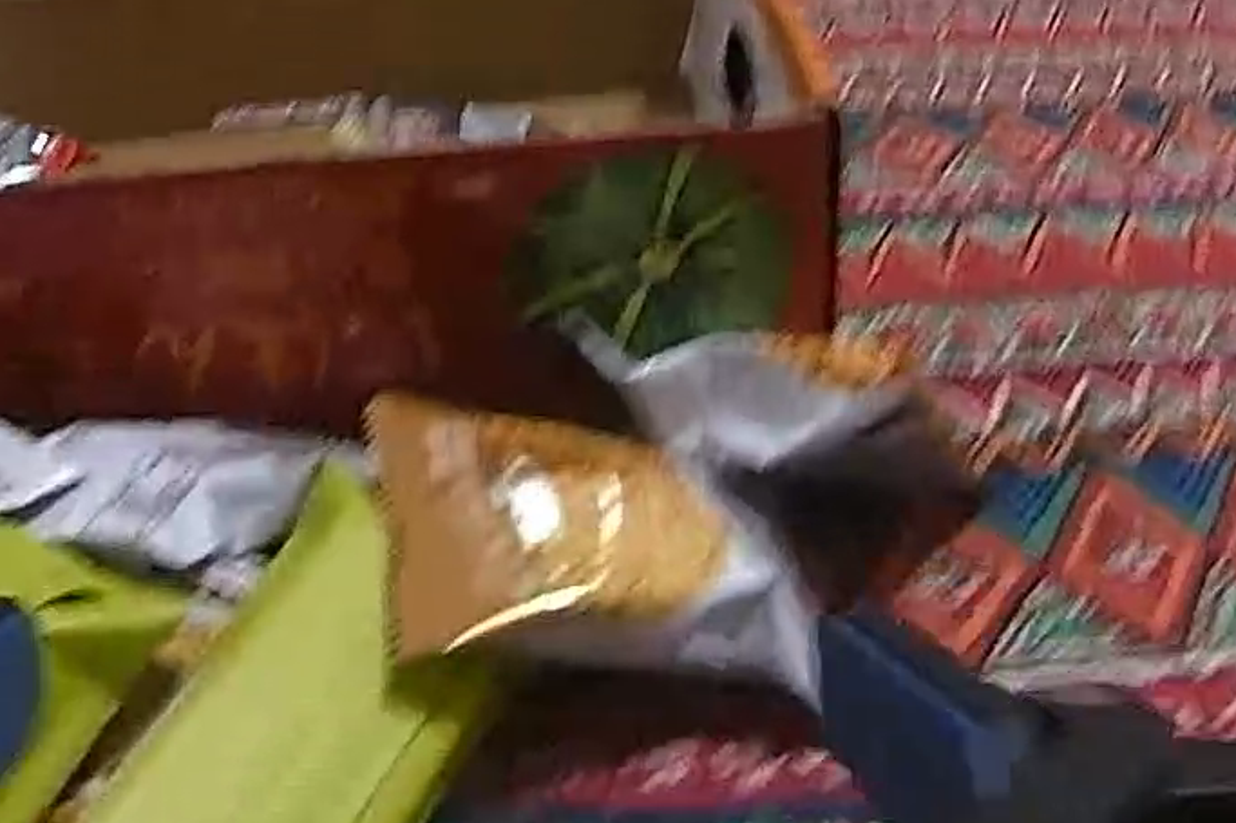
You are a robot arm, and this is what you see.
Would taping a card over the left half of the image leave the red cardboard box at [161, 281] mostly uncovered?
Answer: No.
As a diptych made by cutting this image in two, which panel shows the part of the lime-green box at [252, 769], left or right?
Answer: Left.
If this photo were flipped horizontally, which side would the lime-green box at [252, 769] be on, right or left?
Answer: Right.
